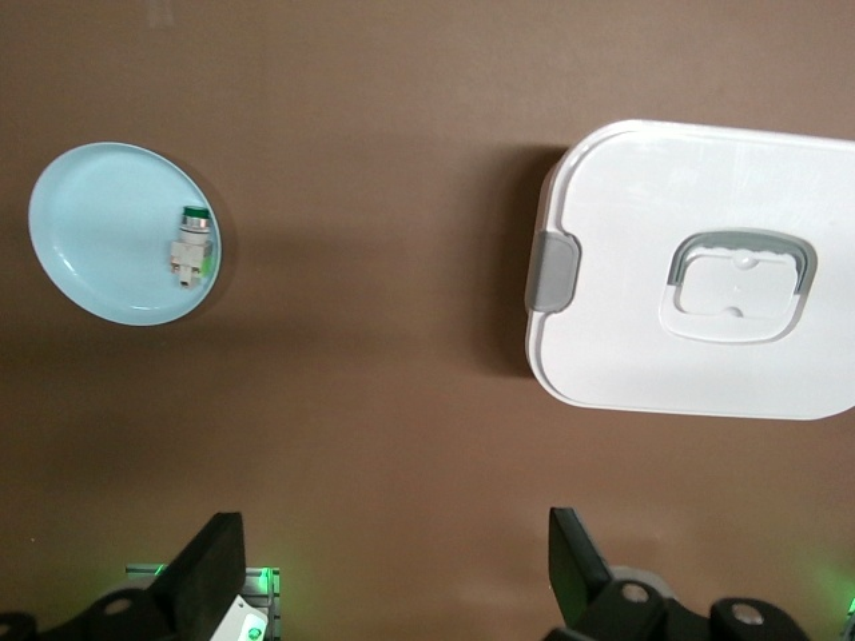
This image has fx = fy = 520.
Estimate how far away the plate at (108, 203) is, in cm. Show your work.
Real size: about 18.0 cm
Opposite edges: (64, 294), (184, 174)
Size in pixels = sqrt((184 - 64)^2 + (294 - 174)^2) = 170 px
Distance = focal length * real size / size in pixels = 520 * 18.0 / 170 = 55.1 cm
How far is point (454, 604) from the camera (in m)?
0.717
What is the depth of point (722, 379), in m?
0.453
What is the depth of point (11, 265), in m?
0.536
